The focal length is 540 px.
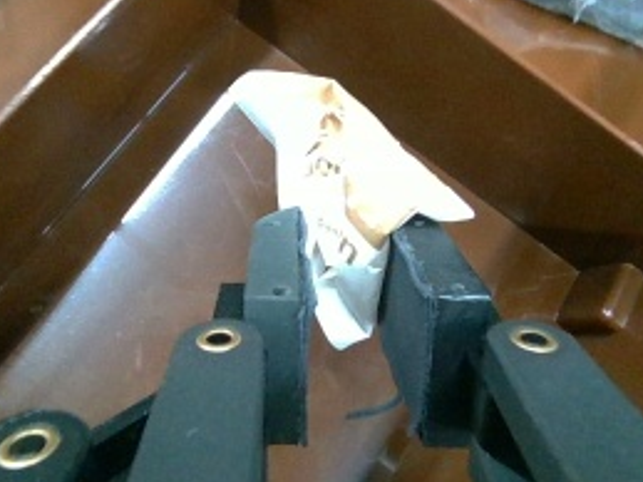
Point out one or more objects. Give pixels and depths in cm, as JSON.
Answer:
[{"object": "compartment divider", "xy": [465, 90], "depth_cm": 11.5}]

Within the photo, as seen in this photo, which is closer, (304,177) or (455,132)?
(304,177)

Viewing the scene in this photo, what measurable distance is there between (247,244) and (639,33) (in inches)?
5.10

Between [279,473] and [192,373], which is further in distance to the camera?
[279,473]

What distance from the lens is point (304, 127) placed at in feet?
0.337

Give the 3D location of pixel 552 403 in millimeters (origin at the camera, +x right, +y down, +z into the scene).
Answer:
(25, 17, 59)

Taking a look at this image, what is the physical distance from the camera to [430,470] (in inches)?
5.23

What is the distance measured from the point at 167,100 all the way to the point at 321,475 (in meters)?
0.099

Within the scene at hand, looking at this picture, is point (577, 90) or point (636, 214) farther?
point (577, 90)

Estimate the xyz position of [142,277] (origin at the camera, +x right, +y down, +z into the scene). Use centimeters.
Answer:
(-4.3, 0.8, 12.6)

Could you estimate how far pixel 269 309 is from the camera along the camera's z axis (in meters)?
0.075

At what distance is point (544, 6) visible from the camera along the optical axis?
0.516 ft

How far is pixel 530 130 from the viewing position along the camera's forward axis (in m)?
0.114

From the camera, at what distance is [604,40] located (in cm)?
16.4

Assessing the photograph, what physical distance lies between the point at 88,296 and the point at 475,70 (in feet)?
0.323

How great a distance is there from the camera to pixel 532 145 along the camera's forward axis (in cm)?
11.7

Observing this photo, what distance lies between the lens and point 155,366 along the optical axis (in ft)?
0.404
